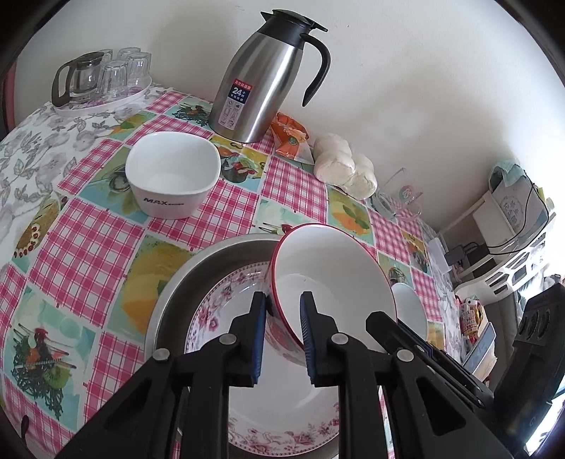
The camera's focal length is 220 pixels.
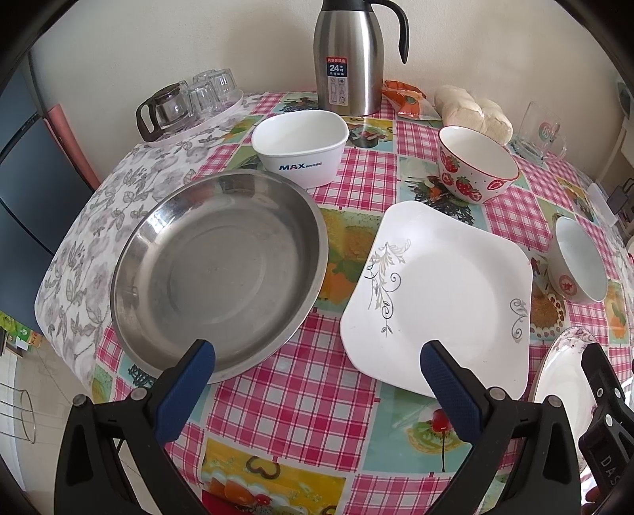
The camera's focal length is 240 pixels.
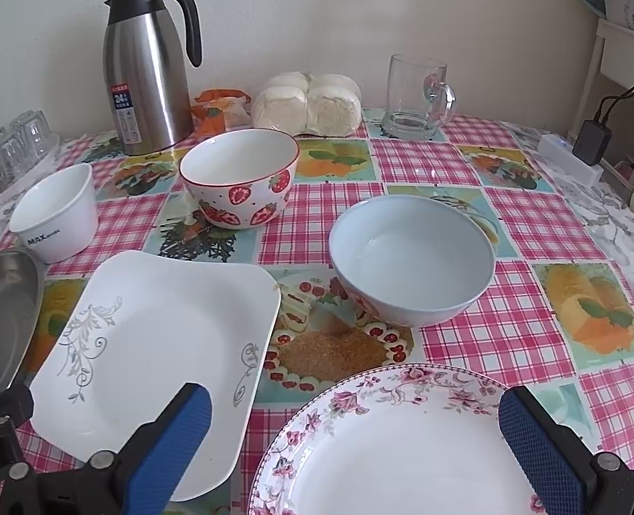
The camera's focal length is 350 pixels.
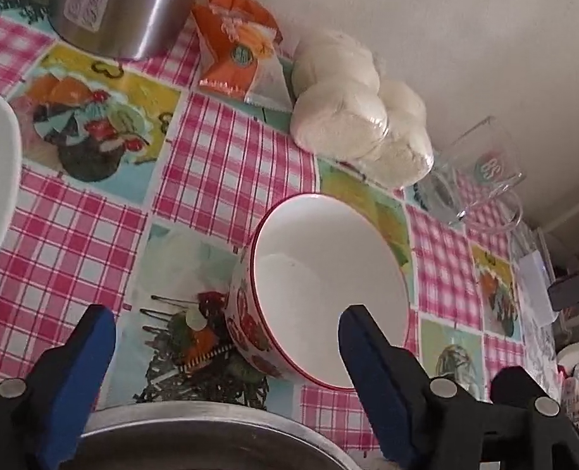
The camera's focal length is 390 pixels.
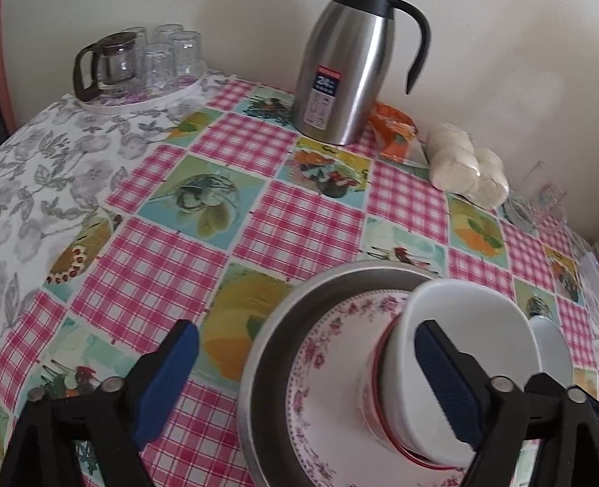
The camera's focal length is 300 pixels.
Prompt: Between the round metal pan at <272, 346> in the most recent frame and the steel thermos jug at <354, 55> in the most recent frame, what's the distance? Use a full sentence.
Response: The estimated distance from the steel thermos jug at <354, 55> in the most recent frame to the round metal pan at <272, 346> in the most recent frame is 14.2 in.

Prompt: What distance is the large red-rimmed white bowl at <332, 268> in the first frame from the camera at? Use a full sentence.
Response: The large red-rimmed white bowl at <332, 268> in the first frame has a depth from the camera of 7.1 in.

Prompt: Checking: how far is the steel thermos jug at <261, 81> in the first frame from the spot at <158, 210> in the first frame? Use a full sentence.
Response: A string stretched from the steel thermos jug at <261, 81> in the first frame to the spot at <158, 210> in the first frame would measure 10.4 in.

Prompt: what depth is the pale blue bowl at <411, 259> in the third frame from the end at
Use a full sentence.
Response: The pale blue bowl at <411, 259> in the third frame from the end appears at a camera distance of 10.1 in.

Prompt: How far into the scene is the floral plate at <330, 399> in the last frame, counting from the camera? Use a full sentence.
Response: Looking through the camera, the floral plate at <330, 399> in the last frame is about 7.5 in away.

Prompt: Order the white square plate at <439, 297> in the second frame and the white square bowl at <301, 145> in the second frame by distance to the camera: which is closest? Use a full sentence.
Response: Depth-wise, of the white square plate at <439, 297> in the second frame and the white square bowl at <301, 145> in the second frame, the nearer is the white square plate.

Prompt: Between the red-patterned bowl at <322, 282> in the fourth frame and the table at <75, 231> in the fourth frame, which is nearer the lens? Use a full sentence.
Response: The table at <75, 231> in the fourth frame and the red-patterned bowl at <322, 282> in the fourth frame differ in depth, and the closer of them is the table.

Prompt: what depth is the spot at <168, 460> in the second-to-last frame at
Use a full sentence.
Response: The spot at <168, 460> in the second-to-last frame appears at a camera distance of 4.9 in.

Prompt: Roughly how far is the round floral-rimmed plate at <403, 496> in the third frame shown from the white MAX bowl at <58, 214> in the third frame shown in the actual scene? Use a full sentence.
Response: Going straight from the round floral-rimmed plate at <403, 496> in the third frame shown to the white MAX bowl at <58, 214> in the third frame shown covers 14.3 in.

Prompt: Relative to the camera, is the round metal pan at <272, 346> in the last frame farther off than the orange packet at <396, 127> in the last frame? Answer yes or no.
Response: no

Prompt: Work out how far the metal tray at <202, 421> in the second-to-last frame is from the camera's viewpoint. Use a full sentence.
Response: In camera coordinates, the metal tray at <202, 421> in the second-to-last frame has a depth of 5.4 in.

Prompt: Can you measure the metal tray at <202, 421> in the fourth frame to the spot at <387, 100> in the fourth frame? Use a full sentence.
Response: The spot at <387, 100> in the fourth frame lies at a distance from the metal tray at <202, 421> in the fourth frame of about 12.3 in.

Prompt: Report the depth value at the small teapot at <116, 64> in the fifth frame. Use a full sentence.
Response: The distance between the camera and the small teapot at <116, 64> in the fifth frame comes out to 15.1 in.

